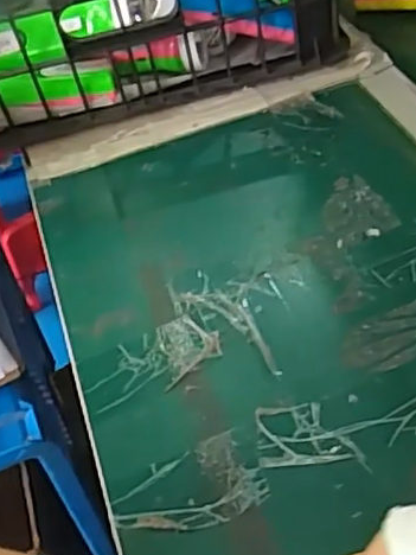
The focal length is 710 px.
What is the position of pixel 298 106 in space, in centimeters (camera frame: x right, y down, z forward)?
(7.9, -14.9, 60.9)

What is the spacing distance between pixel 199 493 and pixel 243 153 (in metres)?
0.291

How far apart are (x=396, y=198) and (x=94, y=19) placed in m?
0.297

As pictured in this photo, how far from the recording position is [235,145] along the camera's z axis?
23.07 inches

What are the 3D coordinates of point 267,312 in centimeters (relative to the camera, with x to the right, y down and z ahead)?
(3.9, 2.3, 46.3)

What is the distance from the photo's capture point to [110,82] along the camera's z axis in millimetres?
622

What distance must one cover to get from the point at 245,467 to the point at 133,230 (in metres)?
0.218

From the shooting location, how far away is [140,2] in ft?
1.978

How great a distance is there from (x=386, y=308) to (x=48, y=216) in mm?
275

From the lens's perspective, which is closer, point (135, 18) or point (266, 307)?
point (266, 307)

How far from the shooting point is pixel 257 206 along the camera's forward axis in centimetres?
52.9

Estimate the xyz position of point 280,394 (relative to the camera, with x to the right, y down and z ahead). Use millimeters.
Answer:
(43, 68, 418)

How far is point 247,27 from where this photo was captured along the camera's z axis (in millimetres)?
612

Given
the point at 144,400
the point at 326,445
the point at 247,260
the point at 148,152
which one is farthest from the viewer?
the point at 148,152

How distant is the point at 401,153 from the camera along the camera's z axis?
0.543 m

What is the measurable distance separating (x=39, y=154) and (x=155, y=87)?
11.6 centimetres

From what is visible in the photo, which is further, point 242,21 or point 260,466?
point 242,21

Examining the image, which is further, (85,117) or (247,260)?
(85,117)

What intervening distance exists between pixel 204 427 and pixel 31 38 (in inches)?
15.24

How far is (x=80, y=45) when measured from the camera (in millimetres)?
583

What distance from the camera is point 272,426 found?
403 mm

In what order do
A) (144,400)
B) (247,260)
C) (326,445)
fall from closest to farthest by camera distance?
(326,445) < (144,400) < (247,260)

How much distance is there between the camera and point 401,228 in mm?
490
